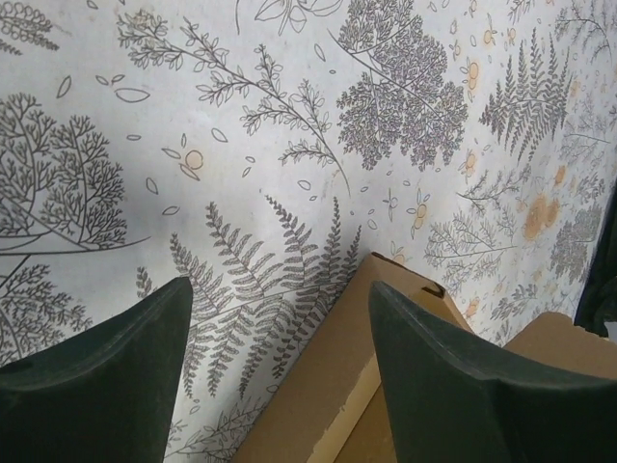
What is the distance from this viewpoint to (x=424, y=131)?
0.253 metres

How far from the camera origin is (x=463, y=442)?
0.237ft

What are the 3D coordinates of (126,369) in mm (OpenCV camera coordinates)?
(-39, 29, 85)

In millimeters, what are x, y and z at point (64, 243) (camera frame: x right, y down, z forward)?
(-82, 4, 134)

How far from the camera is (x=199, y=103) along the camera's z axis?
0.154 m

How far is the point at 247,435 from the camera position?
21.4 cm

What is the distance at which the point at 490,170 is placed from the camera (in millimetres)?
320

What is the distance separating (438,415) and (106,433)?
6.5 centimetres

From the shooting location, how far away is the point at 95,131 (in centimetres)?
13.2

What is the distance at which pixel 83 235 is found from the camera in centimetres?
13.7

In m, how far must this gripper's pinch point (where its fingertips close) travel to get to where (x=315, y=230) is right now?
0.067

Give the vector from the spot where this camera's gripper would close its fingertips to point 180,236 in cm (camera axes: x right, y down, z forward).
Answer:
(-4.1, -1.8, 1.3)

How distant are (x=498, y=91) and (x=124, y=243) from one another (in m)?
0.274

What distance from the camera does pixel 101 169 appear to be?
0.447 feet

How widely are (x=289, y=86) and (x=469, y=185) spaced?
0.179 meters

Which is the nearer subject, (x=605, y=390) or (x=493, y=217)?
(x=605, y=390)

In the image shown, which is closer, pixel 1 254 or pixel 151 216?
pixel 1 254

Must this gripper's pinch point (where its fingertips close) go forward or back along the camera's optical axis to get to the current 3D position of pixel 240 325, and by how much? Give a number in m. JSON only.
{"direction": "forward", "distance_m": 0.045}

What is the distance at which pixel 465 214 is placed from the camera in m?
0.311

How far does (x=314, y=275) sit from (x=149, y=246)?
92 millimetres

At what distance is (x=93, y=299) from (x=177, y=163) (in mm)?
58

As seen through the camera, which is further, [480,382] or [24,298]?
[24,298]

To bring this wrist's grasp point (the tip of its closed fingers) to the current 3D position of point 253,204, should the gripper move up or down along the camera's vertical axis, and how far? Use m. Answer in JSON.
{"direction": "up", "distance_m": 0.032}

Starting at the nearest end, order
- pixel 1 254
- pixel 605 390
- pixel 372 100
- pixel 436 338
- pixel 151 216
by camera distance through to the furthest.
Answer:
pixel 605 390 → pixel 436 338 → pixel 1 254 → pixel 151 216 → pixel 372 100

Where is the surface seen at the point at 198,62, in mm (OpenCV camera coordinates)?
(-41, -62, 150)

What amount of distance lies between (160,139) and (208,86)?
2.8 centimetres

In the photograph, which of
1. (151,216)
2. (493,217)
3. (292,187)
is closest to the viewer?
(151,216)
